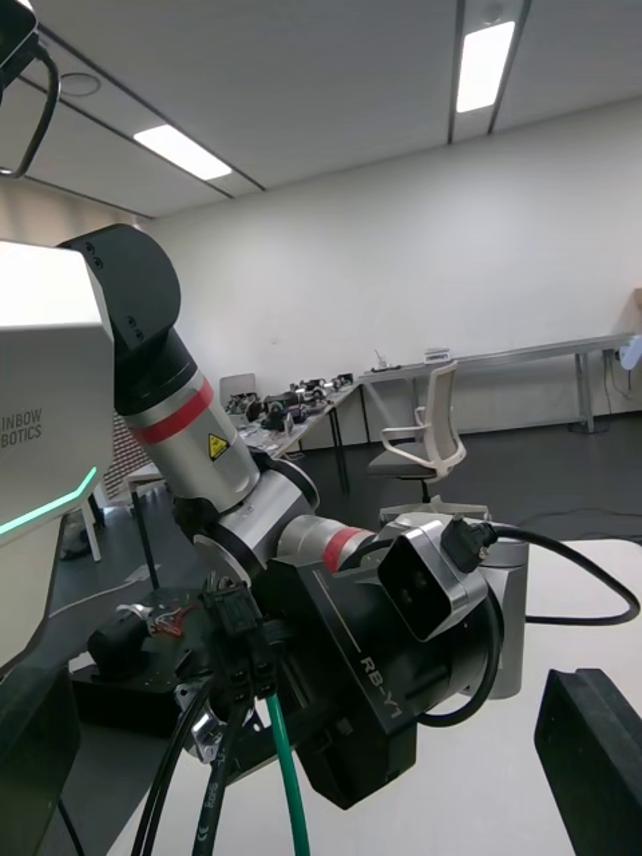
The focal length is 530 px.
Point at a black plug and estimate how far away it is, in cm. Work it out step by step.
Position in the image: (464, 545)
Endpoints: (448, 523), (486, 557)
Size in the image = √((486 - 448)² + (557 - 523)²) = 51 px
Actual size ≈ 2.1 cm
Distance = focal length × actual size / size in the image = 530 × 2.1 / 51 = 21.8 cm
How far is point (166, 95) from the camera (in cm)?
322.5
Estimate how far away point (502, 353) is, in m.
4.587
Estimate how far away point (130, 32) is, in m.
2.611
